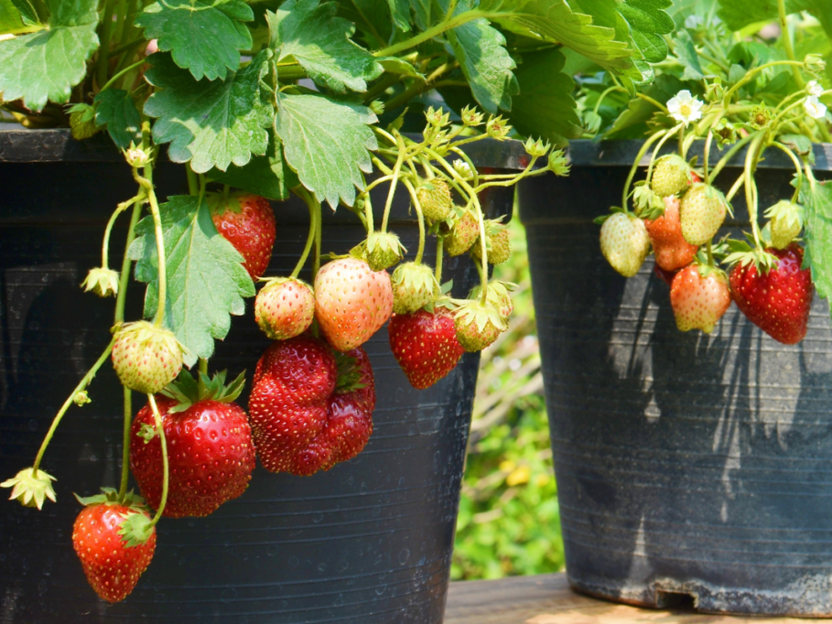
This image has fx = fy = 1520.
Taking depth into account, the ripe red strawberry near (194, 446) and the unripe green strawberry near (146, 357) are 0.040 metres apart.
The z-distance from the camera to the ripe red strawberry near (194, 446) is 0.465 metres.
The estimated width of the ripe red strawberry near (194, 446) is 0.039 metres.
